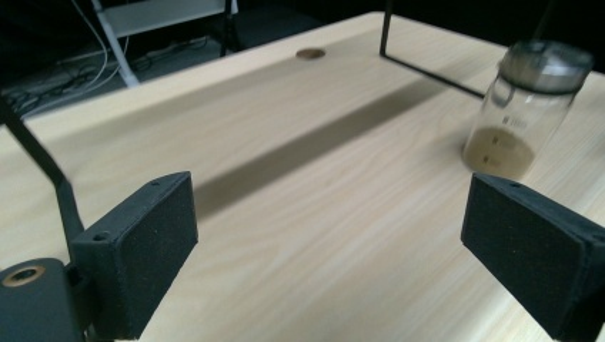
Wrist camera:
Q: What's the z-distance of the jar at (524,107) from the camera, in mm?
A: 241 mm.
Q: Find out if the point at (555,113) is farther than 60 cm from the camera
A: No.
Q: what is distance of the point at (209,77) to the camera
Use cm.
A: 43.5 cm.
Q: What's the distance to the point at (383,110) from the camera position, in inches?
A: 14.5 in.
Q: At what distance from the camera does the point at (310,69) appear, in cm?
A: 45.3 cm.
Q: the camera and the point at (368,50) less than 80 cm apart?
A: Yes.
